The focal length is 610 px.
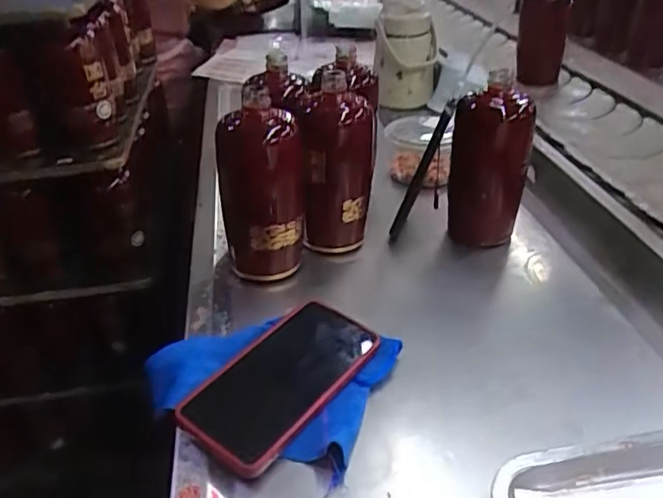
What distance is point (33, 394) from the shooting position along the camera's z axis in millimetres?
1085

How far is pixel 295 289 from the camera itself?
640 mm

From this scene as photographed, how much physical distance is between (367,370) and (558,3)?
0.91 metres

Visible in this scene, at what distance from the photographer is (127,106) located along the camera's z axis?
40.31 inches

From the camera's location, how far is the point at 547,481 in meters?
0.40

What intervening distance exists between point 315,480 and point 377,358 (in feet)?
0.39

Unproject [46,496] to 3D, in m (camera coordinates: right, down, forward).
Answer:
(-0.538, 0.467, 1.143)

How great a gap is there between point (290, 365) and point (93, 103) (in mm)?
548

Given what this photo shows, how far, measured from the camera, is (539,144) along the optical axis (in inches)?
33.94

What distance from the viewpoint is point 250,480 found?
0.42 meters

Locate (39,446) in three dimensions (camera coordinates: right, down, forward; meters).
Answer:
(-0.540, 0.365, 1.119)

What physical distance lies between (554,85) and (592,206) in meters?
0.49

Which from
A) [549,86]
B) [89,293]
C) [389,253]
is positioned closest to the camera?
[389,253]

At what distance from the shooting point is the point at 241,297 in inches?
25.56

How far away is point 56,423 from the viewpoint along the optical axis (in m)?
1.11

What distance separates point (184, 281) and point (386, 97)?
51.8 cm

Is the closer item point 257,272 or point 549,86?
point 257,272

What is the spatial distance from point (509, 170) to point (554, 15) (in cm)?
56.6

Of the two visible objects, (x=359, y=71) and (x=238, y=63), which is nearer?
(x=359, y=71)

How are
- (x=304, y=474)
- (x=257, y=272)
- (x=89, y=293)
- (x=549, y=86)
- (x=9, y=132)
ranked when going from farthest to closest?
(x=549, y=86) → (x=89, y=293) → (x=9, y=132) → (x=257, y=272) → (x=304, y=474)

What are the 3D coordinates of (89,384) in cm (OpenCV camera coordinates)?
(-42.9, 24.0, 107.6)

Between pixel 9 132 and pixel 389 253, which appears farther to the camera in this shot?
pixel 9 132

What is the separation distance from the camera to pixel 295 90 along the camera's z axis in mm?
700
